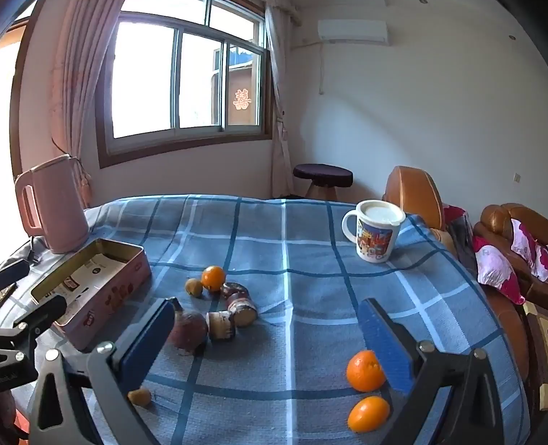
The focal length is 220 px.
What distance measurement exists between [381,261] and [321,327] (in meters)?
0.21

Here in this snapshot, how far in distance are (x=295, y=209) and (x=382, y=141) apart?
85.35 inches

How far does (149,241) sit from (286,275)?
1.004ft

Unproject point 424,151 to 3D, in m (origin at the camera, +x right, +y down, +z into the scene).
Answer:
(1.622, -0.793, 1.885)

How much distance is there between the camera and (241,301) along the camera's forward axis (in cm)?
25.4

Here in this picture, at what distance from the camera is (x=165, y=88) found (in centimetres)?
125.4

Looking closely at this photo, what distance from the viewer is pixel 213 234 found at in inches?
17.80

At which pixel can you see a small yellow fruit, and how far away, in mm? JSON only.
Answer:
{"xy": [139, 397], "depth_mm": 131}

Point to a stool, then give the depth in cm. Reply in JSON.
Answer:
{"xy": [323, 178], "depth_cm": 208.0}

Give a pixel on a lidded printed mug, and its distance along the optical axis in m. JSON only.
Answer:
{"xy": [374, 230], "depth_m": 0.362}

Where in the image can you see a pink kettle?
(51, 203)

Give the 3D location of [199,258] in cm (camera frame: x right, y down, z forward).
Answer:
(-13.5, 6.4, 38.3)

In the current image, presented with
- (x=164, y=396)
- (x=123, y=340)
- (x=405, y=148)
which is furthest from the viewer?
(x=405, y=148)

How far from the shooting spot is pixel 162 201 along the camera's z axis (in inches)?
19.85

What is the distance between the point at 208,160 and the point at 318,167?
1.15 meters

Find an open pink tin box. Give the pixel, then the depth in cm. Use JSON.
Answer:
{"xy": [101, 297], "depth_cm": 21.8}

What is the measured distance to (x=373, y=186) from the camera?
92.34 inches

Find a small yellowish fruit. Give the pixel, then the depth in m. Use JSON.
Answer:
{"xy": [194, 287], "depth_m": 0.288}

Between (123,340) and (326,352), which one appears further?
(326,352)

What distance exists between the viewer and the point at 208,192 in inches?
70.85

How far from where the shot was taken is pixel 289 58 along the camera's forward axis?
2193 mm

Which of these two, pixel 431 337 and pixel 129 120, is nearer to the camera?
pixel 431 337

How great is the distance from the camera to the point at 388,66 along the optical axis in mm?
1716
